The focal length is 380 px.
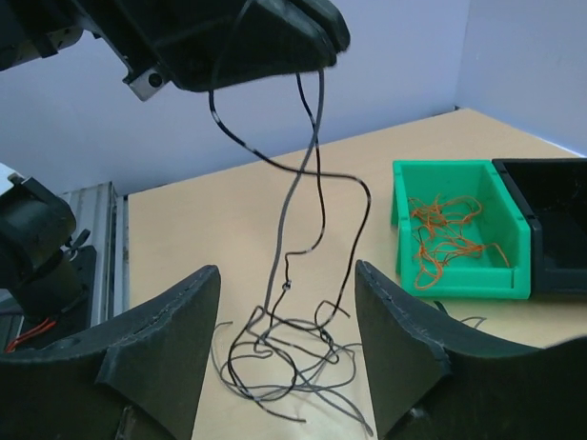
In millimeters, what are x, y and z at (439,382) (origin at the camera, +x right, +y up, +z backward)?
(23, -26, -59)

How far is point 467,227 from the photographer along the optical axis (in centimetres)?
47.3

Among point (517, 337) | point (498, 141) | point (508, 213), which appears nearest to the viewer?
point (517, 337)

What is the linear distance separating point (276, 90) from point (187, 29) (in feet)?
1.822

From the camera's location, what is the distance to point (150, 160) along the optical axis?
67.5cm

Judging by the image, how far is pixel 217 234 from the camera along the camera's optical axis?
0.527 metres

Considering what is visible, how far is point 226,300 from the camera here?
425mm

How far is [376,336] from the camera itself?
108 millimetres

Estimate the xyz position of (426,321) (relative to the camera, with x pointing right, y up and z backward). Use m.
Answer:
(0.031, -0.023, -0.086)

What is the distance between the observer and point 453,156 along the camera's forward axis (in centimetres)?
63.2

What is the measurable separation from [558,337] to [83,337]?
1.314 ft

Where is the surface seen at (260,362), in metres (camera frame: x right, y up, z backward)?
(-0.031, -0.135, -0.357)

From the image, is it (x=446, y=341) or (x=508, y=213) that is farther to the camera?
(x=508, y=213)

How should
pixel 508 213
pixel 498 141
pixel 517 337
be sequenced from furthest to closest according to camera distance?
pixel 498 141, pixel 508 213, pixel 517 337

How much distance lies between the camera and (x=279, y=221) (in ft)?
1.741

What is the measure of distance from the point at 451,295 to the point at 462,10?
0.628 m

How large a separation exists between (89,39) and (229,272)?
40.3 centimetres

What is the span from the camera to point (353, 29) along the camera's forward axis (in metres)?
0.673

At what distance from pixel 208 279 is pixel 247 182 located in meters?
0.515

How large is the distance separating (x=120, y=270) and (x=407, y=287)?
35.8 cm

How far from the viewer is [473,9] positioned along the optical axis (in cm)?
72.1

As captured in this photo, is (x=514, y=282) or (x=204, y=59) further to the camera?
(x=514, y=282)

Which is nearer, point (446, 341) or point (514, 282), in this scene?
point (446, 341)
